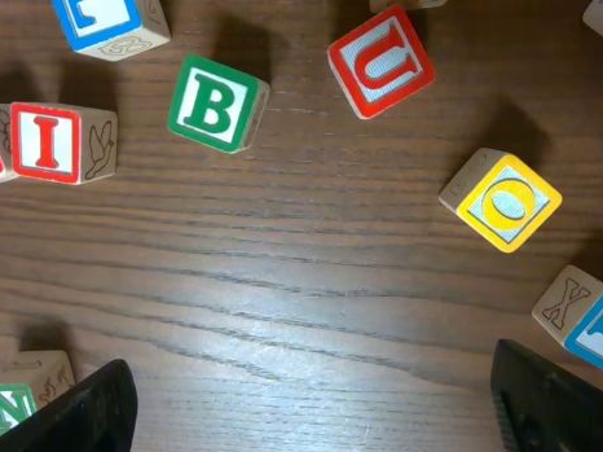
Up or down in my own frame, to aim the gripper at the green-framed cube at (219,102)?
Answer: up
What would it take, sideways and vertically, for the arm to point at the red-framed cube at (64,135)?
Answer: left by 94 mm / up by 37 mm
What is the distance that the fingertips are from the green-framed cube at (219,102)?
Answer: 109 mm
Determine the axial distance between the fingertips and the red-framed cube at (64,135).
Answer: 95 mm
